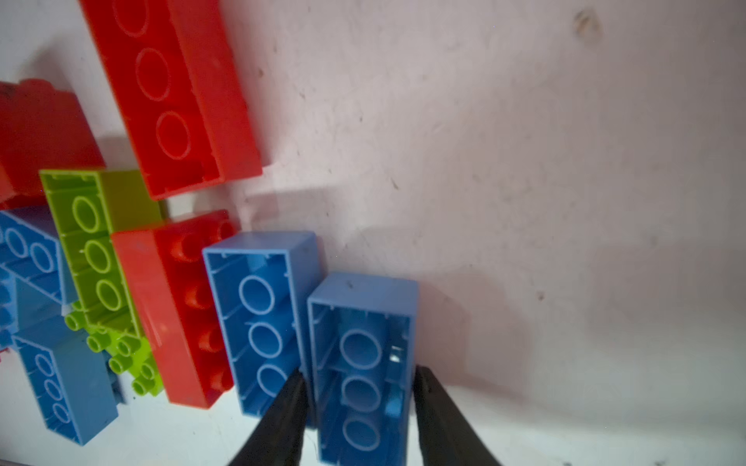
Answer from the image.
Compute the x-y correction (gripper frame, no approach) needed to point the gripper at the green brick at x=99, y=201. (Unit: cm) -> 9.7 left, 5.2 up
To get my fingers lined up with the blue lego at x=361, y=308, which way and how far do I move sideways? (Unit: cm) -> 0.2 right
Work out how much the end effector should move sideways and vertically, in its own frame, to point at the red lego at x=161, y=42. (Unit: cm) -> 5.4 left, 9.9 up
